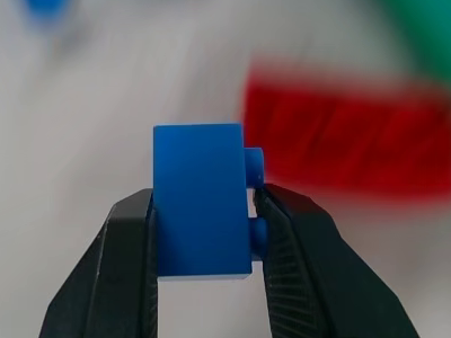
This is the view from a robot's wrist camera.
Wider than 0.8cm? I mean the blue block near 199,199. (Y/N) Y
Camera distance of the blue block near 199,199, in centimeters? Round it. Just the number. 9
